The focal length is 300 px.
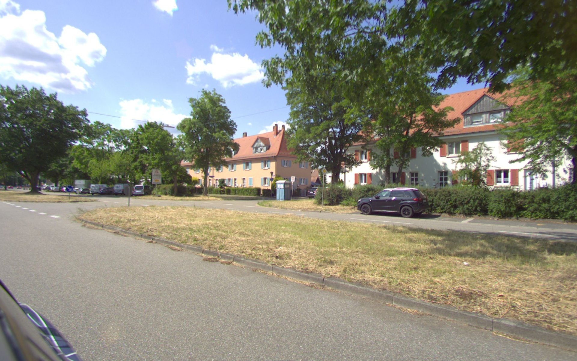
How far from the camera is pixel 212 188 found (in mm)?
61306

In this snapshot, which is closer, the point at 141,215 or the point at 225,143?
the point at 141,215

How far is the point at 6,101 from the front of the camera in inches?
1668

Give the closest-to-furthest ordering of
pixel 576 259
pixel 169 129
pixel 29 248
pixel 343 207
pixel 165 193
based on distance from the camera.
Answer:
pixel 576 259
pixel 29 248
pixel 343 207
pixel 169 129
pixel 165 193

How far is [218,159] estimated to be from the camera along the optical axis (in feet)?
123

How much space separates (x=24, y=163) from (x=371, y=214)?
168 feet

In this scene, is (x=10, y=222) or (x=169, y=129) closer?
(x=10, y=222)

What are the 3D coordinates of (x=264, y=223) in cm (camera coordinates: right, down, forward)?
(-77, 162, 1149)

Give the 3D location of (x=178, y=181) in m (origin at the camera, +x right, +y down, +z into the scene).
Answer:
(-17.58, 0.39, 50.10)

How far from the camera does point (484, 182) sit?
1770 cm

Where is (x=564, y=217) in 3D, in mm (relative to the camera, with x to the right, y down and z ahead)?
(13283, 1754, 14221)

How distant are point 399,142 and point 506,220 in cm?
758

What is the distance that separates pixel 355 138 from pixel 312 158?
4424 millimetres

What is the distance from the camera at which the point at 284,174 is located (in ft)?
158

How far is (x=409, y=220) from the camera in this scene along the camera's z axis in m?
16.8

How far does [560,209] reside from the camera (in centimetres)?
1429

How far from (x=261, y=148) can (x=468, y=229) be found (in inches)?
1565

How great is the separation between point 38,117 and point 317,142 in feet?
158

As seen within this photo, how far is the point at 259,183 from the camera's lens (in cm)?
5006

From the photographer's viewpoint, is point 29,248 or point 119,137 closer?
point 29,248

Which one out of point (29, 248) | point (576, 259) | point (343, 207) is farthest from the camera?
point (343, 207)

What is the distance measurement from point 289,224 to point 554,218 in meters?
13.3

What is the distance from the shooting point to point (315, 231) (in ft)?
30.4
